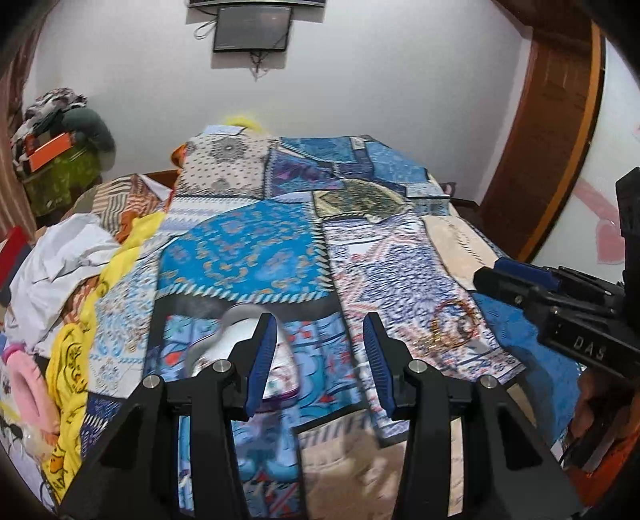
| depth reading for the spot at (472, 127) (metres) | 1.5 |
| nearer of the spot at (314, 305) and the spot at (485, 148) | spot at (314, 305) |
| estimated depth of the spot at (487, 137) (metres) | 1.5 |
| the spot at (506, 192) depth (from camera) (metres) | 1.6 |
| the spot at (236, 220) depth estimate (metres) | 0.4 |
